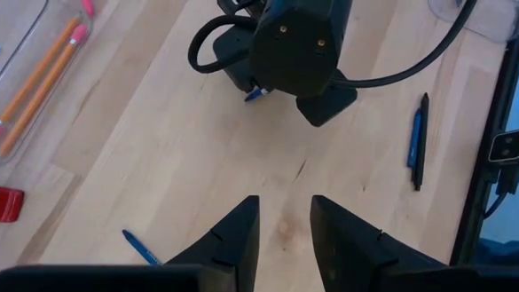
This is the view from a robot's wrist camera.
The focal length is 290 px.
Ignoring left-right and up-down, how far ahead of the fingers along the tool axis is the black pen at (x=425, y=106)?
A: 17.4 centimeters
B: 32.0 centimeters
B
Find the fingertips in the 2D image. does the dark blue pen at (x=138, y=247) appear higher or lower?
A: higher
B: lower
B
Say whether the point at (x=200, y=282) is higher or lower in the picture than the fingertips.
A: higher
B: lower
B
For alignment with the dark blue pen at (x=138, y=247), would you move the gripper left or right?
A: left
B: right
A
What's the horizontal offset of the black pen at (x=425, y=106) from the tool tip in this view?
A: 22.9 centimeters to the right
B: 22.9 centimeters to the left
A
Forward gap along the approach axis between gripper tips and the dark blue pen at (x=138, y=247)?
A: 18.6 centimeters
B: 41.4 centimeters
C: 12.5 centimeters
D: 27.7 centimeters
A
